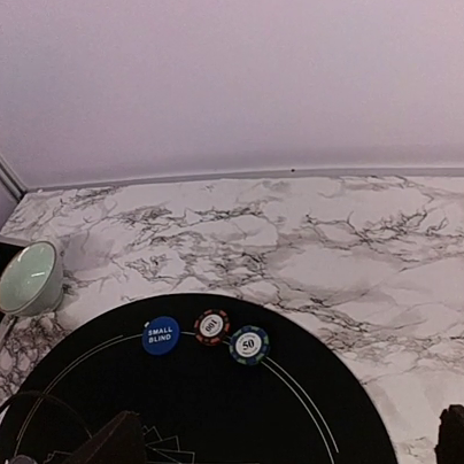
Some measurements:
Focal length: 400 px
Which side of the chip at pixel (249,341), right or left as the camera sees it, would you poke so that it slides closer to the blue small-blind disc?
Answer:
right
Looking from the camera, should the label 'the chip at pixel (249,341) is on the left of the blue small-blind disc' be rejected?
Answer:
yes
